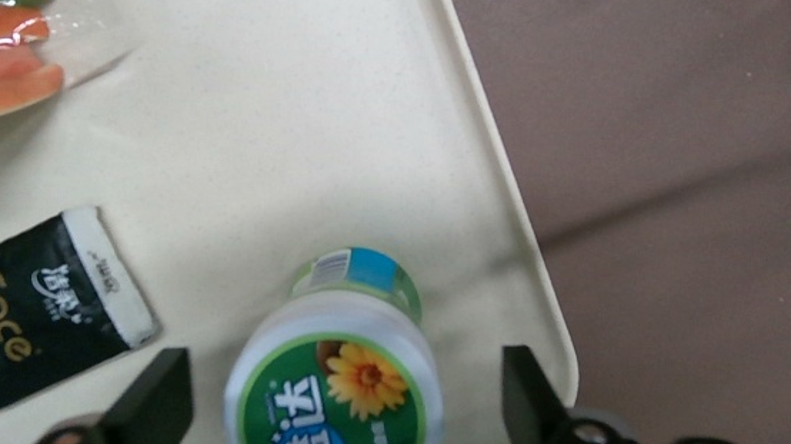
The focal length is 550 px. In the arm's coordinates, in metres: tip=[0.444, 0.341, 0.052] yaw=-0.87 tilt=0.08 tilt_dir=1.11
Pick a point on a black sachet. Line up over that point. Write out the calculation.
Black sachet: at (22, 316)
Spot straight below the gripper: (351, 354)
Gap right in the image ≈ -0.115 m
Gap up in the image ≈ 0.003 m
Image right, in the arm's axes = (cos(yaw), sin(yaw)) = (cos(-0.87), sin(-0.87)) = (0.645, -0.764)
Image up, in the arm's axes = (-sin(yaw), cos(yaw)) = (0.764, 0.645)
Move = gap right · image right + gap up · image up = -0.115 · (0.645, -0.764) + 0.003 · (0.764, 0.645) = (-0.072, 0.090) m
New position = tip + move = (0.444, 0.341) + (-0.072, 0.090) = (0.372, 0.431) m
Distance to move = √((-0.072)² + 0.090²) = 0.115 m
Lined up before moving (within 0.02 m)? 0.115 ≥ 0.02, so no
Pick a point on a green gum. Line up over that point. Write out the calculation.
Green gum: at (333, 401)
Spot straight below the gripper: (351, 354)
Gap right in the image ≈ -0.002 m
Gap up in the image ≈ -0.004 m
Image right, in the arm's axes = (cos(yaw), sin(yaw)) = (cos(-0.87), sin(-0.87)) = (0.645, -0.764)
Image up, in the arm's axes = (-sin(yaw), cos(yaw)) = (0.764, 0.645)
Move = gap right · image right + gap up · image up = -0.002 · (0.645, -0.764) + (-0.004) · (0.764, 0.645) = (-0.004, -0.001) m
New position = tip + move = (0.444, 0.341) + (-0.004, -0.001) = (0.440, 0.340) m
Distance to move = √((-0.004)² + (-0.001)²) = 0.004 m
Lined up before moving (within 0.02 m)? 0.004 < 0.02, so yes
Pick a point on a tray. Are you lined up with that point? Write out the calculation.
Tray: at (281, 80)
Spot straight below the gripper: (351, 354)
Gap right in the image ≈ -0.030 m
Gap up in the image ≈ 0.083 m
Image right, in the arm's axes = (cos(yaw), sin(yaw)) = (cos(-0.87), sin(-0.87)) = (0.645, -0.764)
Image up, in the arm's axes = (-sin(yaw), cos(yaw)) = (0.764, 0.645)
Move = gap right · image right + gap up · image up = -0.030 · (0.645, -0.764) + 0.083 · (0.764, 0.645) = (0.044, 0.076) m
New position = tip + move = (0.444, 0.341) + (0.044, 0.076) = (0.488, 0.417) m
Distance to move = √(0.044² + 0.076²) = 0.088 m
Lined up (within 0.02 m)? 0.088 ≥ 0.02, so no
